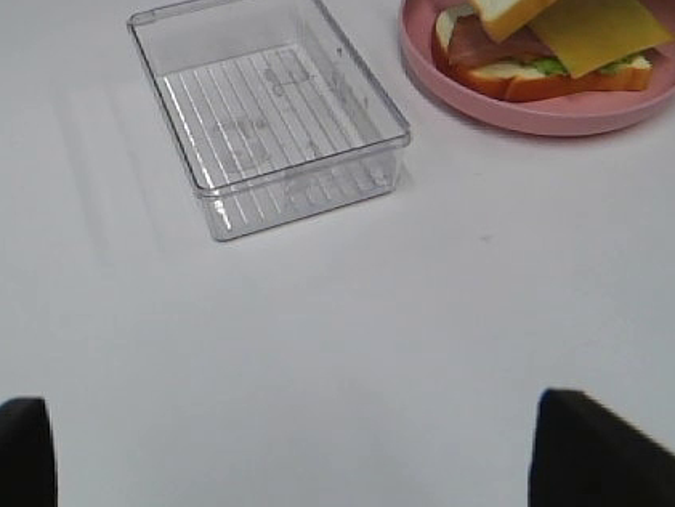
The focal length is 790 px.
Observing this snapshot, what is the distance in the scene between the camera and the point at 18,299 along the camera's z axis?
1.453 feet

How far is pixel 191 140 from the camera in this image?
20.89 inches

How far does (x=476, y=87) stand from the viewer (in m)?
0.545

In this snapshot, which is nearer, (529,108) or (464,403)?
(464,403)

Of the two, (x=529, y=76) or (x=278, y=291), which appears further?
(x=529, y=76)

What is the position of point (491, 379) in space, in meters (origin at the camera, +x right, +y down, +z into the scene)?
(0.079, 0.065, 0.416)

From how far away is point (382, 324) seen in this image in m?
0.436

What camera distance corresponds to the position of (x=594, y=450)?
102 millimetres

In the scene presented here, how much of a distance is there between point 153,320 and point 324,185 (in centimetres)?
12.8

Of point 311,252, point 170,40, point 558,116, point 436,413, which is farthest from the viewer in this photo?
point 170,40

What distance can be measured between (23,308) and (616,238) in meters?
0.346

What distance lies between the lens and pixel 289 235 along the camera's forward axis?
0.478 m

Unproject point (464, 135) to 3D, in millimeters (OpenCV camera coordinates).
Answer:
(85, -79, 537)

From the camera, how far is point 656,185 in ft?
1.671

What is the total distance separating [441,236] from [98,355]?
8.27 inches

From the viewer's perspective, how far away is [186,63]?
0.580 metres

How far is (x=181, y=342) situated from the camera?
0.426m

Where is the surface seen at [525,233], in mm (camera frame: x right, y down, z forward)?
(112, -12, 482)

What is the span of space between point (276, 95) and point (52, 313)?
0.739 feet

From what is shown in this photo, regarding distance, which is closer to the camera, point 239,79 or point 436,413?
point 436,413

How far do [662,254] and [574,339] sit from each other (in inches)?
3.38

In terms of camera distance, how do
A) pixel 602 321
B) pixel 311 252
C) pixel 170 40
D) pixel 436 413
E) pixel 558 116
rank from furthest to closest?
1. pixel 170 40
2. pixel 558 116
3. pixel 311 252
4. pixel 602 321
5. pixel 436 413

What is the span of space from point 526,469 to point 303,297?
14.7cm
